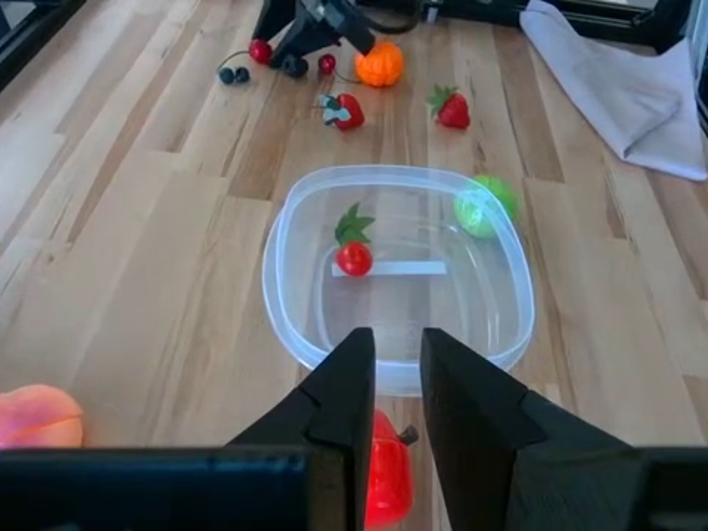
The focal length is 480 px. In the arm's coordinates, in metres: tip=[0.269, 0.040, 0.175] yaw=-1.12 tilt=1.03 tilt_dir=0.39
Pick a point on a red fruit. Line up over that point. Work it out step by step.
Red fruit: at (388, 475)
Going straight down, the gripper lands at: (348, 525)
Gap right in the image ≈ 0.018 m
Gap up in the image ≈ 0.019 m
Image right, in the arm's axes = (cos(yaw), sin(yaw)) = (cos(-1.12), sin(-1.12)) = (0.436, -0.900)
Image up, in the arm's axes = (-sin(yaw), cos(yaw)) = (0.900, 0.436)
Move = gap right * image right + gap up * image up = 0.018 * (0.436, -0.900) + 0.019 * (0.900, 0.436) = (0.025, -0.008) m
New position = tip + move = (0.269, 0.040) + (0.025, -0.008) = (0.294, 0.032) m
Distance to move = sqrt(0.025^2 + (-0.008)^2) = 0.026 m
Lined up before moving (within 0.02 m)? 0.026 >= 0.02, so no
